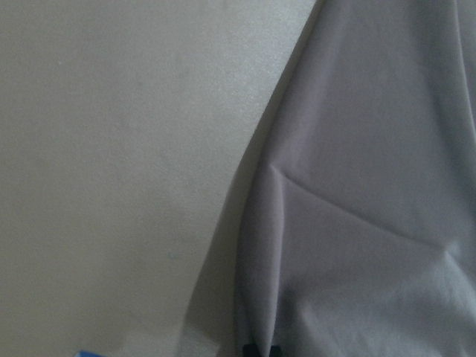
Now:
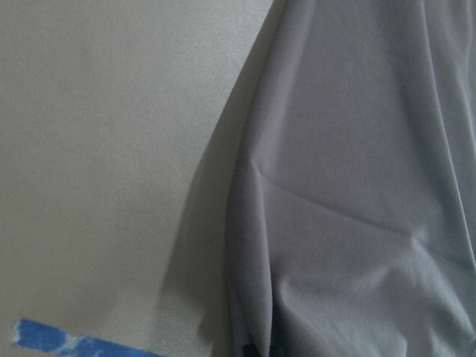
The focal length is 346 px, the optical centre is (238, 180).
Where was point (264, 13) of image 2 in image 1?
[299, 26]
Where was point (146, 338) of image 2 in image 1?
out of view
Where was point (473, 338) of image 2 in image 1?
out of view
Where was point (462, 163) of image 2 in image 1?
out of view
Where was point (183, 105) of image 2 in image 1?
[219, 121]
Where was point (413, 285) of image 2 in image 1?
[446, 303]
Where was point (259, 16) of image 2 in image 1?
[294, 29]
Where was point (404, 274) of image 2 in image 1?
[437, 292]
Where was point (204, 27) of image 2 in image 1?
[240, 41]
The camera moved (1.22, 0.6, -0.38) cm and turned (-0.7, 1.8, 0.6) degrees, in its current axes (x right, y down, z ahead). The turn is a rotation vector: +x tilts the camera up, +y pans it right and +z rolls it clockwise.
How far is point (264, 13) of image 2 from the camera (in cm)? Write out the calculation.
Same point in image 1: (299, 26)
Lens distortion: small
With the camera's turn undone = (299, 26) rotated by (0.7, -1.8, -0.6) degrees = (287, 21)
Parallax in x = 287 − 264 = 23 px
Pixels from centre = 287 − 238 = 49 px
Depth = (focal length × move right − pixels from centre × move ahead) / parallax = (346 × 1.22 − 49 × (-0.38)) / 23 = (422.12 − (-18.62)) / 23 = 440.74 / 23 = 19.2 cm
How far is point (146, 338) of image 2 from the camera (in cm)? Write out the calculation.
Same point in image 1: out of view, so can't triangulate
Estimated depth ≈ 16.1 cm
